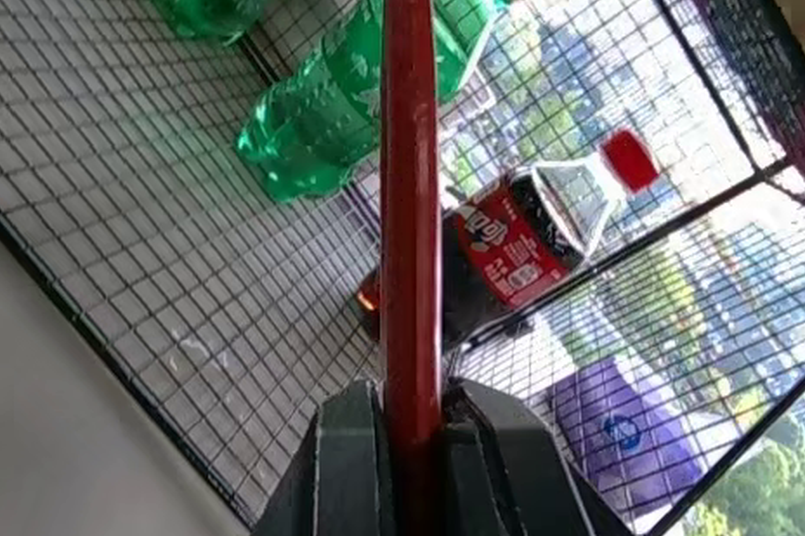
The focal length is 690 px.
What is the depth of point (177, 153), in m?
0.288
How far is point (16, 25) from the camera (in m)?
0.244
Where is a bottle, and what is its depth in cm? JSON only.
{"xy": [533, 226], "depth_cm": 31.8}
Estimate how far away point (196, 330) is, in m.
0.239
